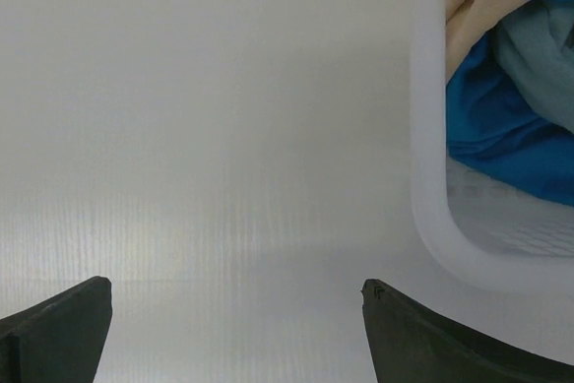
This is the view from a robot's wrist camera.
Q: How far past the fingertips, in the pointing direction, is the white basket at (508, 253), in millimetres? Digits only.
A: 20
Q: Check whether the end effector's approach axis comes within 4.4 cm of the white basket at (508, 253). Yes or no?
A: no
